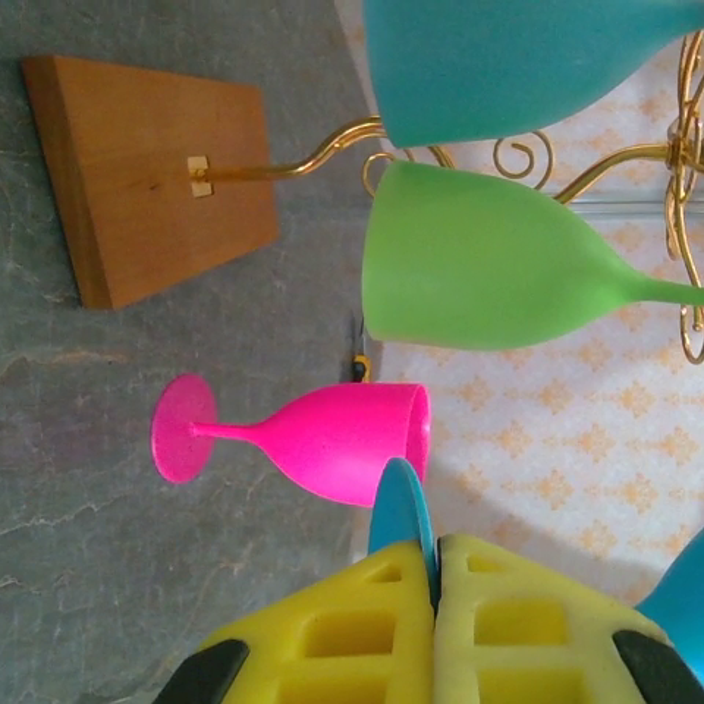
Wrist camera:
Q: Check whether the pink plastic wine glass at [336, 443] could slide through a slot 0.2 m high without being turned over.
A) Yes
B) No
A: A) Yes
